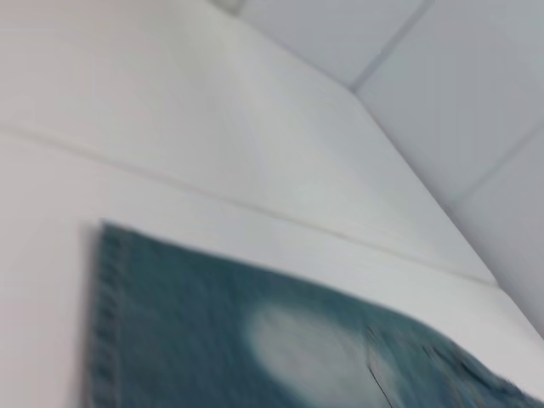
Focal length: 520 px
Say the depth of point (119, 201). Give it in millimeters. Roughly is fine.

388

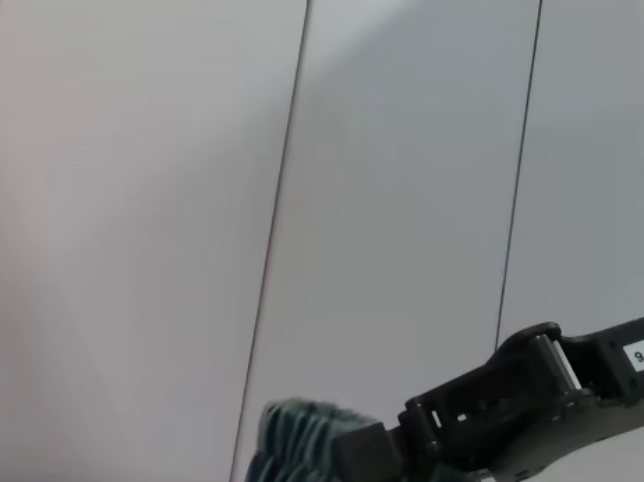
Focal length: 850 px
Say the depth of point (430, 353). Give it in millimeters. Roughly is fine.

1193

